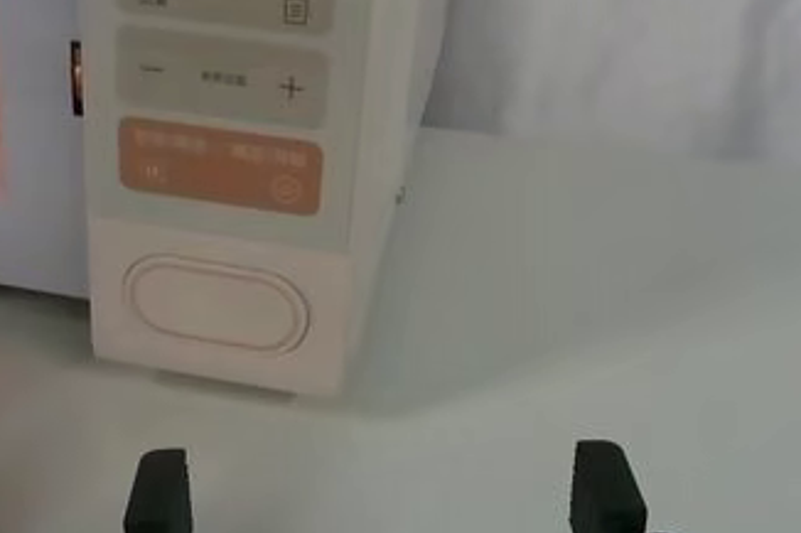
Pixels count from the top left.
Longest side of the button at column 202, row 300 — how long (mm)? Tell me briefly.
56 millimeters end to end.

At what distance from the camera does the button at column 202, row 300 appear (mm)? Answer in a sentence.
I'd estimate 291 millimeters.

